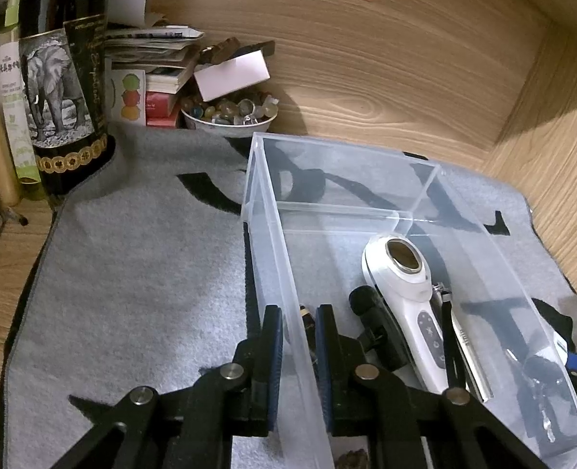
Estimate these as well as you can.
the point at <374, 307> distance from viewpoint = 18.0 centimetres
the point at <389, 393> camera range = 6.6 centimetres
the point at <102, 147> distance from lens = 19.7 centimetres
viewer distance to the point at <134, 219> = 20.7 centimetres
camera range to the point at <281, 322> = 10.5 centimetres
